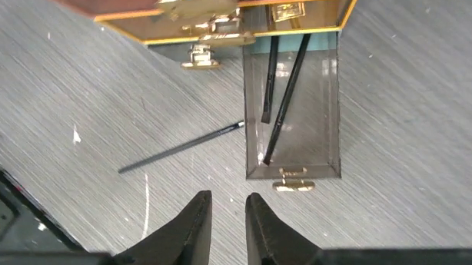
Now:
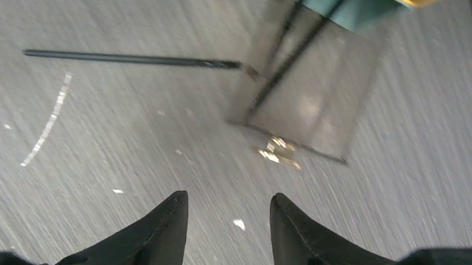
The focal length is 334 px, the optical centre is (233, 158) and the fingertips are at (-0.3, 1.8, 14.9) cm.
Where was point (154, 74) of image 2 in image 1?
[195, 152]
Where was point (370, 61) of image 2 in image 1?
[363, 63]
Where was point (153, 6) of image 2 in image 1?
[176, 108]
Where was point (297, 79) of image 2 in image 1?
[299, 109]
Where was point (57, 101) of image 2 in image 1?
[146, 194]
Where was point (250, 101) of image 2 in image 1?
[266, 145]
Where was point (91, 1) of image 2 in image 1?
[140, 123]
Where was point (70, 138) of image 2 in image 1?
[161, 214]
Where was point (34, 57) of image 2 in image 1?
[124, 172]
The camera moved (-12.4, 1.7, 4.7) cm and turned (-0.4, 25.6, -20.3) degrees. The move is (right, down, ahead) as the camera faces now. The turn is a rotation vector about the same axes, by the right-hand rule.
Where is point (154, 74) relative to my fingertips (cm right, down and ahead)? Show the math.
Match in image 1: (195, 152)
Lens distortion: small
With the camera's turn undone = (195, 152) rotated by (0.4, -25.6, 20.3) degrees = (33, 104)
Parallax in x = 33 - 154 = -121 px
Pixels from centre = 33 - 233 = -200 px
Depth = (focal length × move right - pixels from centre × move ahead) / parallax = (334 × (-12.4) - (-200) × 4.7) / (-121) = (-4141.6 - (-940)) / (-121) = -3201.6 / (-121) = 26.5 cm
Right of the camera = (x - centre x) × depth / focal length = (154 - 233) × 26.5 / 334 = -6.3 cm
Down from the camera = (y - centre y) × depth / focal length = (74 - 158) × 26.5 / 334 = -6.7 cm
Offset = (right, down, depth) - fingertips = (-6.3, -6.7, 26.5) - (-0.3, 1.8, 14.9) = (-6.0, -8.5, 11.6) cm
Between the fingers? no
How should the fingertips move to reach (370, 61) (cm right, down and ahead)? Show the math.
Match in image 1: (363, 63)
Lens distortion: small
With the camera's turn undone = (363, 63) rotated by (0.4, -25.6, 20.3) degrees = (234, 90)
Parallax in x = 234 - 370 = -136 px
Pixels from centre = 234 - 233 = 1 px
Depth = (focal length × move right - pixels from centre × move ahead) / parallax = (334 × (-12.4) - 1 × 4.7) / (-136) = (-4141.6 - 4.7) / (-136) = -4146.3 / (-136) = 30.5 cm
Right of the camera ≈ 12.6 cm
Down from the camera ≈ -9.0 cm
Offset = (right, down, depth) - fingertips = (12.6, -9.0, 30.5) - (-0.3, 1.8, 14.9) = (12.9, -10.8, 15.6) cm
Between the fingers? no
